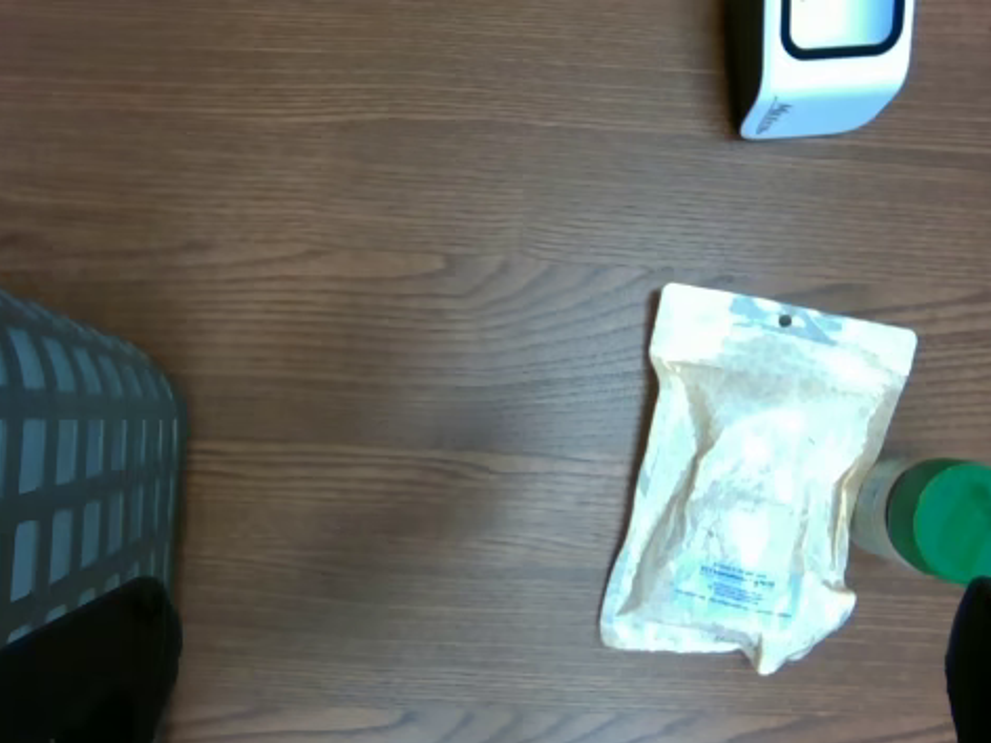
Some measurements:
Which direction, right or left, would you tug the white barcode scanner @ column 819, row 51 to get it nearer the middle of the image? Left.
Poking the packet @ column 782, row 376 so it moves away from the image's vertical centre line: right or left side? Left.
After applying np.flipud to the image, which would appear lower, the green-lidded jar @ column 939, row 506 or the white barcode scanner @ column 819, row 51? The white barcode scanner.
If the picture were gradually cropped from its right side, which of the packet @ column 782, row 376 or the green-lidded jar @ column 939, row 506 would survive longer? The packet.
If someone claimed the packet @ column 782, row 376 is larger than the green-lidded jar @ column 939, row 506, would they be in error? No.
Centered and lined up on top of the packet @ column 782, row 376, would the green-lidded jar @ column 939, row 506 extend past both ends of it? No.
